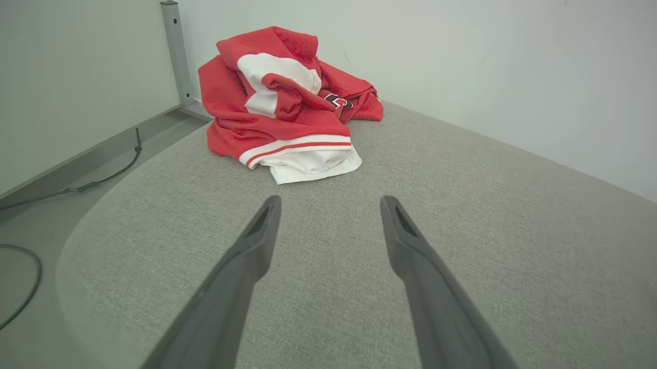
Give the depth of pixel <410, 65> relative to the camera. 58.1 cm
Camera distance of pixel <355, 303>? 19.4 cm
How much more remote from the camera is pixel <371, 28> than pixel <510, 206>? 28.5 cm
